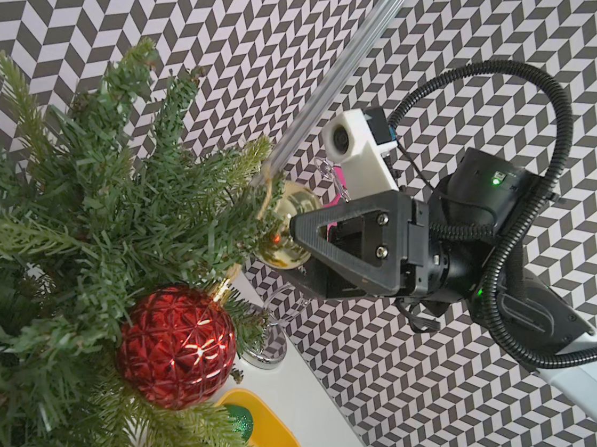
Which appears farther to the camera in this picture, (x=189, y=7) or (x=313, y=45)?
(x=313, y=45)

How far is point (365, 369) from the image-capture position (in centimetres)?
77.3

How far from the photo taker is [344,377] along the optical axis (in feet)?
2.605

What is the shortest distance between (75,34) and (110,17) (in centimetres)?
4.3

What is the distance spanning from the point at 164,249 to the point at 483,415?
2.425ft

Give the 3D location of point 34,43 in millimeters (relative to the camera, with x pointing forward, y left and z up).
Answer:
(385, 283, 179)

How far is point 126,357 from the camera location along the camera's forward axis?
0.140 meters

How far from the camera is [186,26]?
0.493m

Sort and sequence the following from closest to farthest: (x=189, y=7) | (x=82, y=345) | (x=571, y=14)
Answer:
(x=82, y=345) < (x=189, y=7) < (x=571, y=14)

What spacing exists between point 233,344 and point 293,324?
0.709 metres

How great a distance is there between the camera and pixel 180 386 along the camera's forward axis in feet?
0.465

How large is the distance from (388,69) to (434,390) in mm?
606

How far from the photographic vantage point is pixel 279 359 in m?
0.697

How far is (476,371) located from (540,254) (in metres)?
0.227

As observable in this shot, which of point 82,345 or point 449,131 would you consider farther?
point 449,131

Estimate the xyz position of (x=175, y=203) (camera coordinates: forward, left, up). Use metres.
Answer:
(0.188, 0.065, 0.009)

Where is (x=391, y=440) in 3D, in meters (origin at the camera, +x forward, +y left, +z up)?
(0.750, -0.200, -0.444)

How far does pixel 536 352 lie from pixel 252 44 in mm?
537

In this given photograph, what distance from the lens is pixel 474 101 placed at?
0.699 meters

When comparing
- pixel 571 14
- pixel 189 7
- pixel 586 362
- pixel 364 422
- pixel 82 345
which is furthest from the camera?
pixel 364 422

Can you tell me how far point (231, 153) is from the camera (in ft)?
0.739

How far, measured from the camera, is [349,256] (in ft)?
0.755
